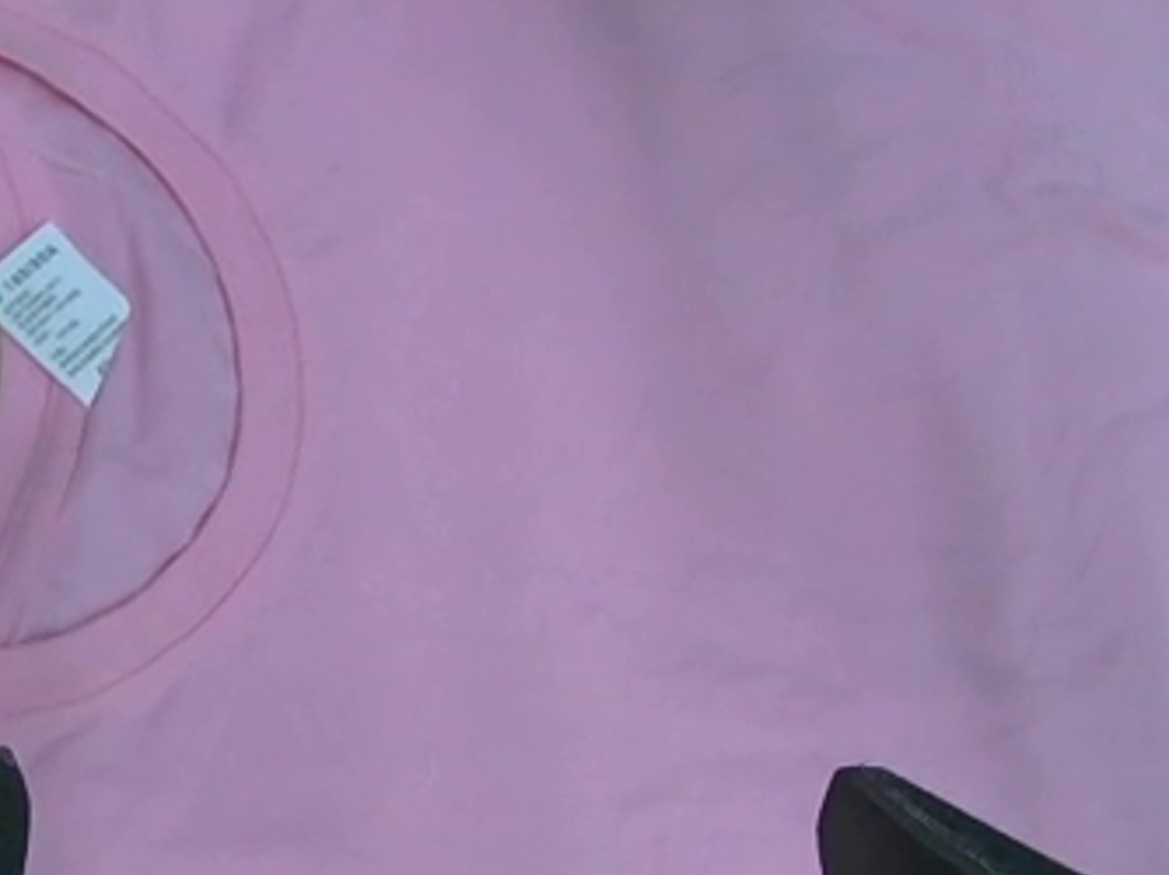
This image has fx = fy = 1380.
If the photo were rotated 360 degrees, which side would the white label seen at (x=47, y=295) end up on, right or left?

left

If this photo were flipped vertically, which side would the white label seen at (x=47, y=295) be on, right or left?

left

